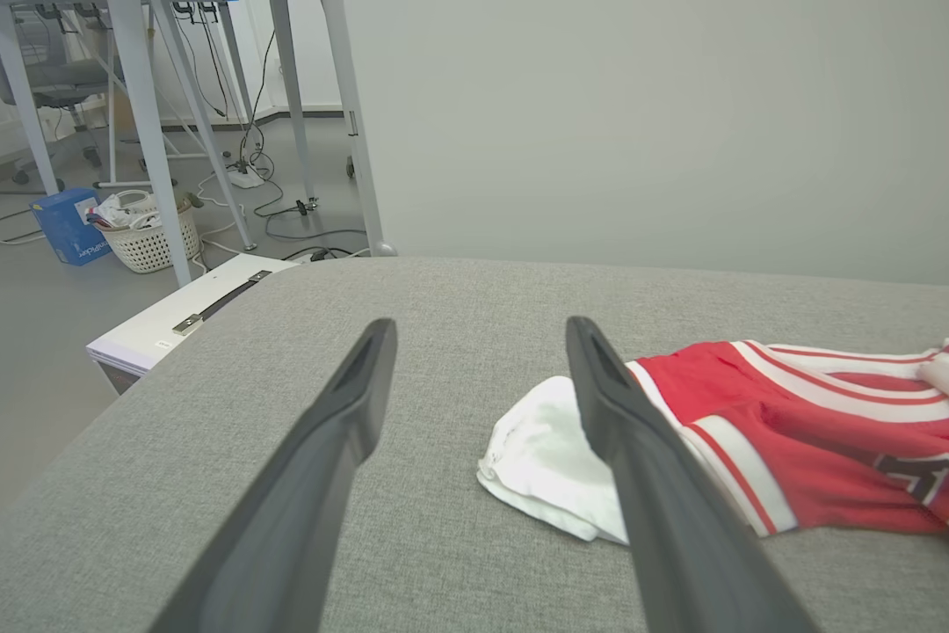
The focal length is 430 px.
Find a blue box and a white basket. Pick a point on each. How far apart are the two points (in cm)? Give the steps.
Blue box: at (75, 238), depth ≈ 122.7 cm
White basket: at (141, 251), depth ≈ 115.7 cm
Offset in the image plane ≈ 26.8 cm
Depth offset = 122.7 - 115.7 = 7.0 cm
Distance = √(offset in the image plane² + depth offset²) = √(26.8² + 7.0²) = 27.7 cm
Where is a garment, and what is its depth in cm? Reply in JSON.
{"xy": [833, 445], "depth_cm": 17.8}
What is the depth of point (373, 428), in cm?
8.2
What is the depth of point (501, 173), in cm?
61.0
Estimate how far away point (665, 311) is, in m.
0.33
